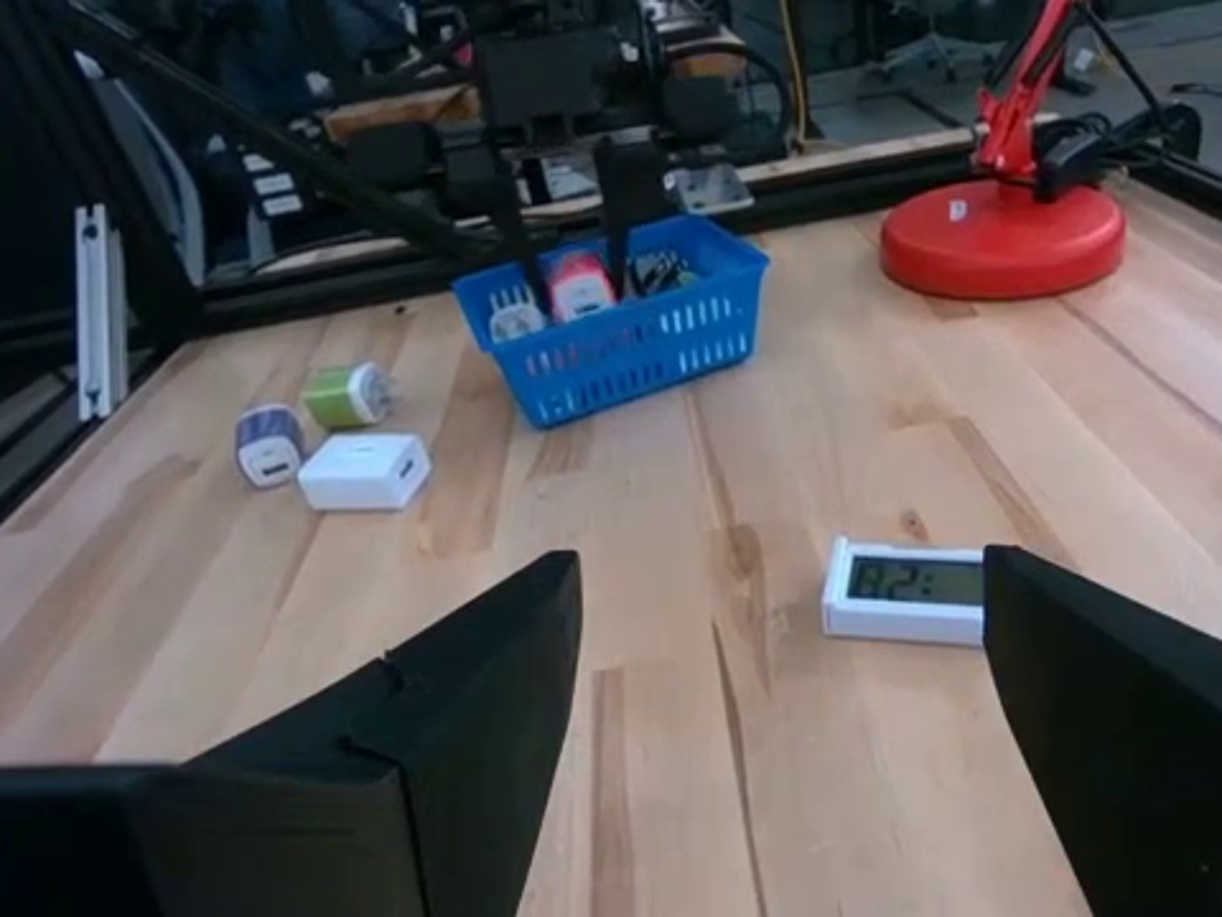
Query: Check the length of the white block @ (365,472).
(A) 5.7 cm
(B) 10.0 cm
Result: A
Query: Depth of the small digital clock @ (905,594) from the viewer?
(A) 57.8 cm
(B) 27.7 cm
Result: B
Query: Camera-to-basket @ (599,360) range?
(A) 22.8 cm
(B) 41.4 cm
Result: B
